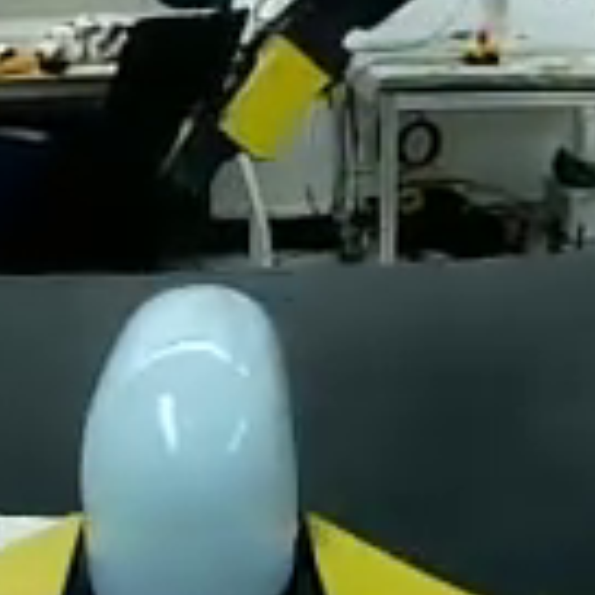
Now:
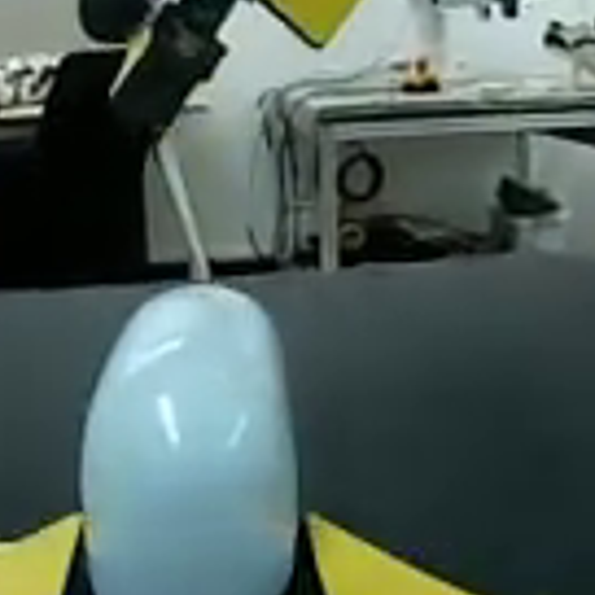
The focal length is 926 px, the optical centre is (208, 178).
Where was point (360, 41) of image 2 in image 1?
[422, 14]
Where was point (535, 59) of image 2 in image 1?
out of view
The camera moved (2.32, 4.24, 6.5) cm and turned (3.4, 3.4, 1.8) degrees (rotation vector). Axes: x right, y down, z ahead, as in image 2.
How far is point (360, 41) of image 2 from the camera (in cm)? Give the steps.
Match in image 1: (422, 14)
Lens distortion: too large to triangulate
Depth by eye ≈ 299.6 cm
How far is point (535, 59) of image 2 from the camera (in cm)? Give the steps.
Match in image 1: out of view, so can't triangulate
Depth by eye ≈ 271.1 cm
